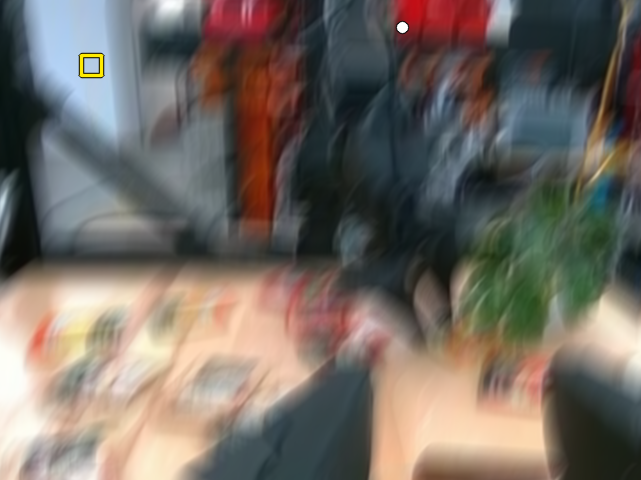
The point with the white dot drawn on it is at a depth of 2.24 m.
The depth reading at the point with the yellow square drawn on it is 4.99 m.
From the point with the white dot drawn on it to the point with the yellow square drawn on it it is 3.52 m.
